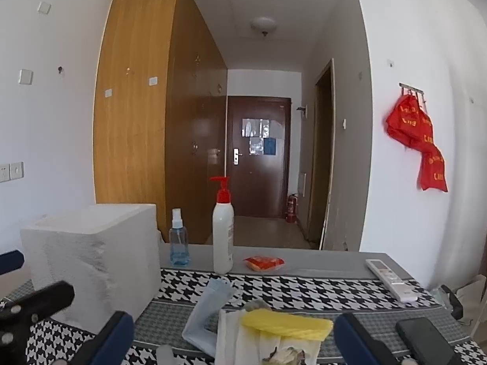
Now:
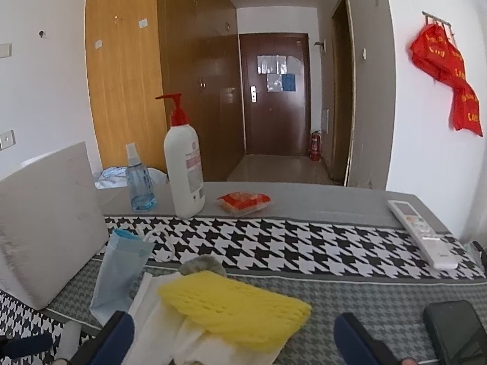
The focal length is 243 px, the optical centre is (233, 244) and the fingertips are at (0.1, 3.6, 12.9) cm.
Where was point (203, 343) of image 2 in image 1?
[284, 341]
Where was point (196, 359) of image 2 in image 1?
[288, 347]
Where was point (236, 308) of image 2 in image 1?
[296, 323]
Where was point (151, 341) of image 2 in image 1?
[244, 348]
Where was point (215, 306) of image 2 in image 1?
[283, 324]
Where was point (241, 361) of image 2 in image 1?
[310, 347]
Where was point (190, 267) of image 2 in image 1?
[250, 306]
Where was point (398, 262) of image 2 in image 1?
[376, 300]
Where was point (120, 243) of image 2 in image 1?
[219, 287]
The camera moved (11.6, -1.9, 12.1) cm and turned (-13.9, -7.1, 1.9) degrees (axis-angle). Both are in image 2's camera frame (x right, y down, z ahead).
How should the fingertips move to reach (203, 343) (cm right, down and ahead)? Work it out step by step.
In image 1: (284, 341)
Lens distortion: too large to triangulate
Estimated depth ≈ 14.9 cm
Right of the camera ≈ -1.9 cm
Down from the camera ≈ 6.5 cm
From the fingertips = (right, down, depth) − fingertips = (-1.9, 6.5, 14.9) − (0.1, 3.6, 12.9) = (-2.0, 2.9, 2.0) cm
If I closed now, would that point be between the fingertips? no
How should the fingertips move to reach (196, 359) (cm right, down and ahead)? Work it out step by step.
In image 1: (288, 347)
Lens distortion: too large to triangulate
Estimated depth ≈ 13.2 cm
Right of the camera ≈ -2.2 cm
Down from the camera ≈ 6.9 cm
From the fingertips = (right, down, depth) − fingertips = (-2.2, 6.9, 13.2) − (0.1, 3.6, 12.9) = (-2.3, 3.3, 0.3) cm
If I closed now, would that point be between the fingertips? no
